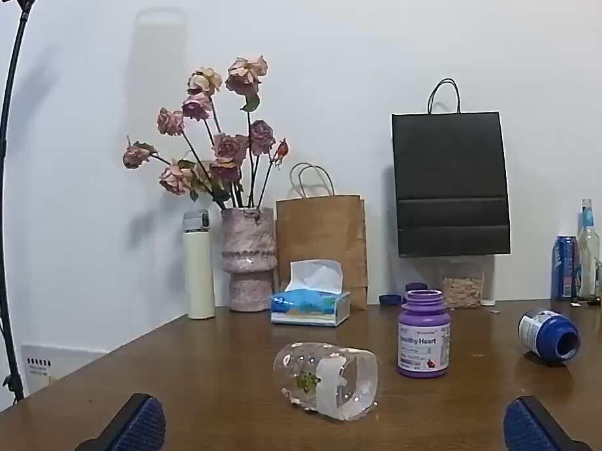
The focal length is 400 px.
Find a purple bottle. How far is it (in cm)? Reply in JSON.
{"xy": [424, 326], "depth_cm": 45.7}
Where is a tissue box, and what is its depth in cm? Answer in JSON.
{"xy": [294, 305], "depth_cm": 76.7}
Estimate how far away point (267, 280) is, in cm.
94.2
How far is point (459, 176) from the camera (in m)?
0.834
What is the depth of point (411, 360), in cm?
46.8
